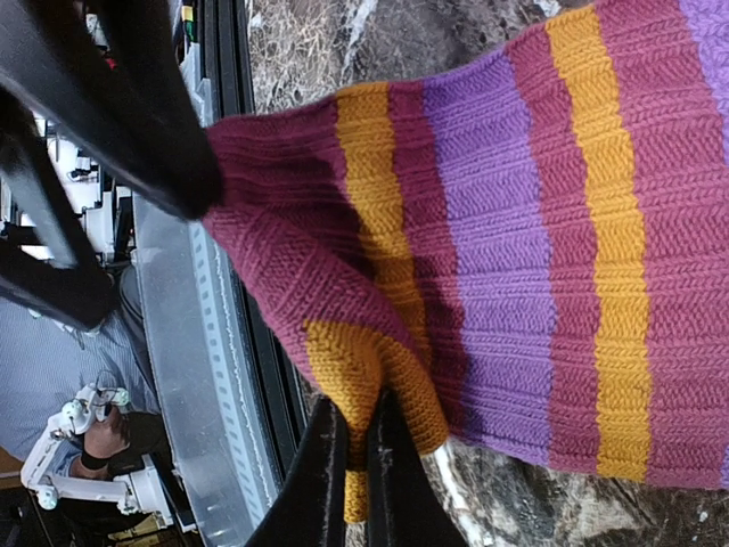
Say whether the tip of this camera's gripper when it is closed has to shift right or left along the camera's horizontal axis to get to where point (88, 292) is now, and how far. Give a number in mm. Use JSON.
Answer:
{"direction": "left", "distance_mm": 62}

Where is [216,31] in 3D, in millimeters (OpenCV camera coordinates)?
(-91, -164, 217)

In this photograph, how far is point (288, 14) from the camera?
14.4cm

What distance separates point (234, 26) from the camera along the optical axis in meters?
0.193

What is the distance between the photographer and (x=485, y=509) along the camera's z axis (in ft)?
0.296

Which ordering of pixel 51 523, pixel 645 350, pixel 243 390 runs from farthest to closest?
pixel 51 523
pixel 243 390
pixel 645 350

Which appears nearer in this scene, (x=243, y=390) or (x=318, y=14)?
(x=318, y=14)

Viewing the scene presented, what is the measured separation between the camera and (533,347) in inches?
2.60

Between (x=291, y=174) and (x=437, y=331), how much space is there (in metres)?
0.047

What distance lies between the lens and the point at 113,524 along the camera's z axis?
6.111 ft

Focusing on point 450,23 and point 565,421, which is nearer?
point 565,421

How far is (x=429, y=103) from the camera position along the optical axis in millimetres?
76

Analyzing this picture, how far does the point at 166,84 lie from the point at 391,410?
7.5 centimetres

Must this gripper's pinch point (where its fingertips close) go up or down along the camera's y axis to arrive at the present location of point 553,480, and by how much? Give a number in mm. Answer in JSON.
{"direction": "down", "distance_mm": 18}

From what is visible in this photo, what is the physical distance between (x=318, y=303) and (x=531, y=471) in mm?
65

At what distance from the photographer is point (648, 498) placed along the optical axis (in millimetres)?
55

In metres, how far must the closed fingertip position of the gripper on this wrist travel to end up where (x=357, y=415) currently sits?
0.010

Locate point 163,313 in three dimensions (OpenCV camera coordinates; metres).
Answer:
(-0.215, 0.045, 0.406)

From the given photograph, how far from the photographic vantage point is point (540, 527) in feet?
0.250

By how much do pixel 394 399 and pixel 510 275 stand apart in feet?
0.106

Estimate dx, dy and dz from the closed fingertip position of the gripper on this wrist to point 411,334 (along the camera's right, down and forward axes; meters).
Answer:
(0.012, -0.017, 0.006)

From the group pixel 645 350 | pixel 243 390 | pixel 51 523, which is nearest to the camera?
pixel 645 350

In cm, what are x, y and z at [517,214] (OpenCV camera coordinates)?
(3.0, -1.1, 6.5)

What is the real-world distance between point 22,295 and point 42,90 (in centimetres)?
4.5

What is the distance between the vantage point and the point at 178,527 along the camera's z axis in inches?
24.30

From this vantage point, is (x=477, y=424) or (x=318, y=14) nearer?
(x=477, y=424)

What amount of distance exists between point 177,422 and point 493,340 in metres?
0.485
